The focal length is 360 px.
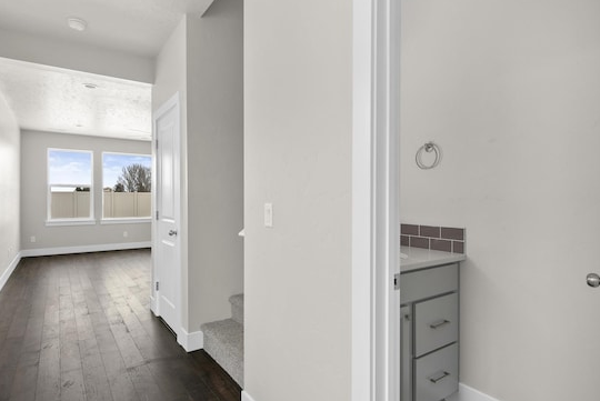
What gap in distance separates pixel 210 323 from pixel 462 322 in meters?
1.88

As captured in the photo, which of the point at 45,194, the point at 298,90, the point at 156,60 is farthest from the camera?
the point at 45,194

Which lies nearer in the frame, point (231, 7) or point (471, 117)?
point (471, 117)

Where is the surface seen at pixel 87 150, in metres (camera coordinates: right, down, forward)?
(-4.65, -1.09, 7.82)

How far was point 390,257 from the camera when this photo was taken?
1.17 m

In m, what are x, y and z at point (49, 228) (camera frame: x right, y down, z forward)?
(-5.21, 0.58, 7.43)

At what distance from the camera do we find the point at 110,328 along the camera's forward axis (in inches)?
129

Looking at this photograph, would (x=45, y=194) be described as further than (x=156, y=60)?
Yes

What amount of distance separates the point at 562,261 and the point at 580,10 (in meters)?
1.14

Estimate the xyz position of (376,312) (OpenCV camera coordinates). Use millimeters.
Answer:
(247, 365, 1155)

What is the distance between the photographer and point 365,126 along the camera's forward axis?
116 centimetres

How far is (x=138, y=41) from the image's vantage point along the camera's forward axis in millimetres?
3302

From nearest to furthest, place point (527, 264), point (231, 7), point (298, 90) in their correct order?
point (298, 90)
point (527, 264)
point (231, 7)

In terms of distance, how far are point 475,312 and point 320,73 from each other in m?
1.55

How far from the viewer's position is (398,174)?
119 centimetres

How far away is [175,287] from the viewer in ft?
10.0

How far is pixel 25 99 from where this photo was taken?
507cm

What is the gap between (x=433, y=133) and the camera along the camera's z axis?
7.17 ft

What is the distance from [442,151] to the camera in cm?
214

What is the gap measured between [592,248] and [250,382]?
176 cm

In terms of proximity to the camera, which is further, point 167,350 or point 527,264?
point 167,350

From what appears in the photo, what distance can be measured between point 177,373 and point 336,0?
2.44 m

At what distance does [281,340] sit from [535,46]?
186 cm
